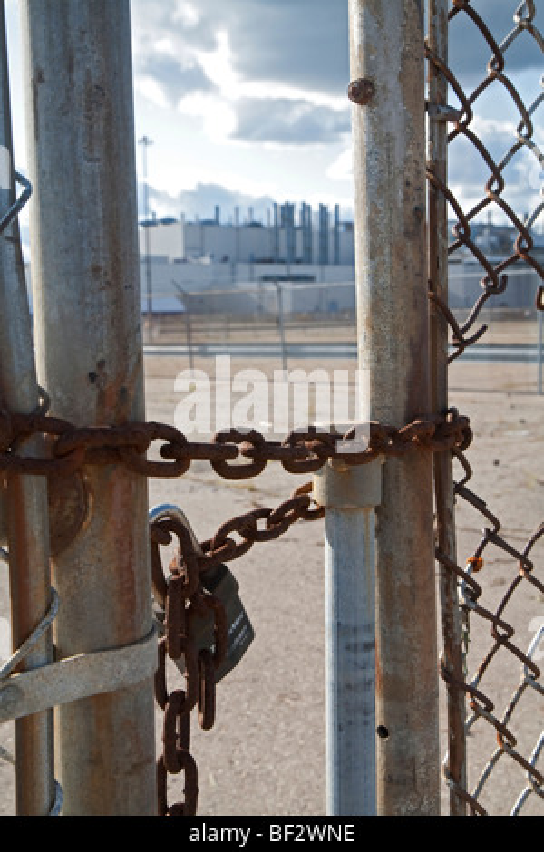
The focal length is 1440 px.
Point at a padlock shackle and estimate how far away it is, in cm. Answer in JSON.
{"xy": [178, 519], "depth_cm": 108.1}
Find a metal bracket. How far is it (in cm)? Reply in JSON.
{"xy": [349, 484], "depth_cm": 108.5}
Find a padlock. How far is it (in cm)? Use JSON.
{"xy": [207, 615], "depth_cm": 108.8}
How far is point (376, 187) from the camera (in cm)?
108.1
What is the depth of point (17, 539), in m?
0.928
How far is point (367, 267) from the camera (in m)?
1.098
